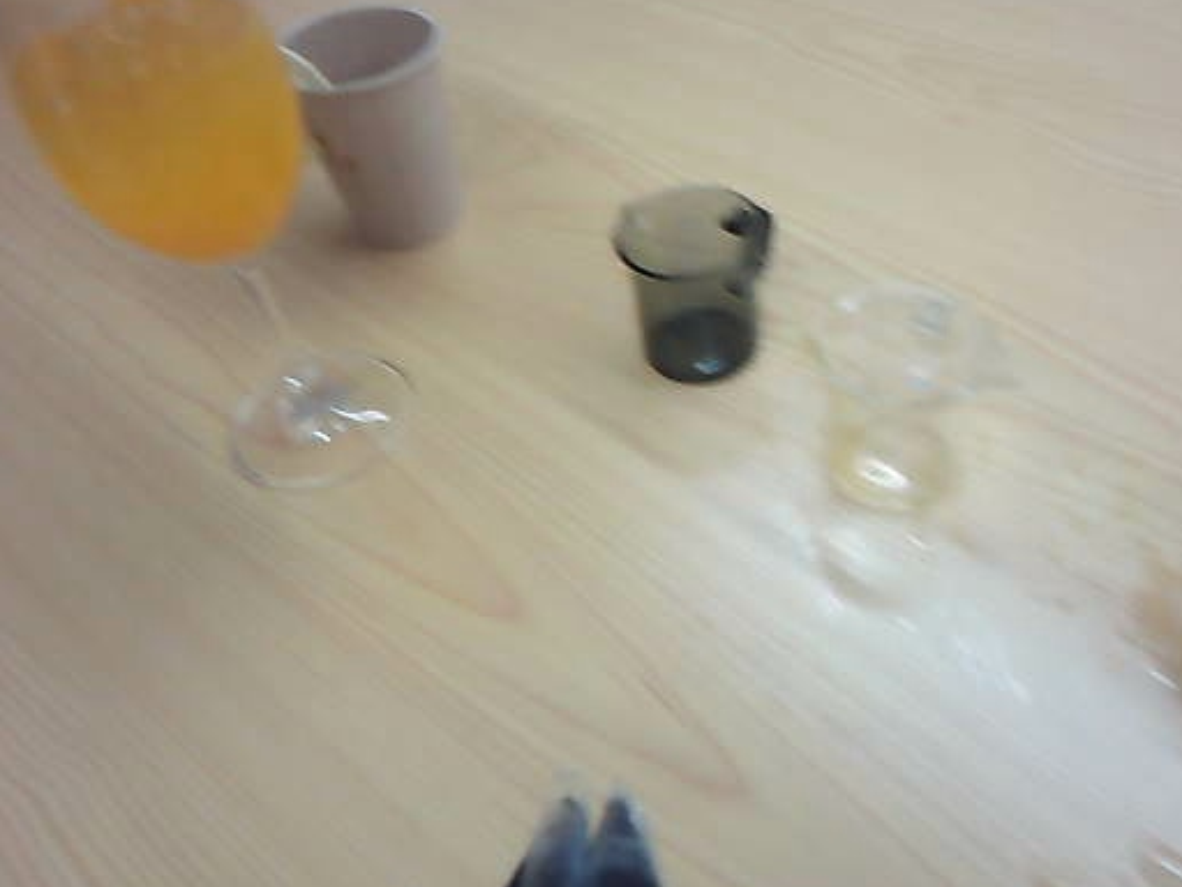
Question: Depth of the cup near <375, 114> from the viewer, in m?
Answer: around 0.448 metres

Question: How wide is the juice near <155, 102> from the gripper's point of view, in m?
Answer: around 0.071 metres

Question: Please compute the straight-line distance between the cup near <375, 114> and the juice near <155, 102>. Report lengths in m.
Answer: around 0.157 metres

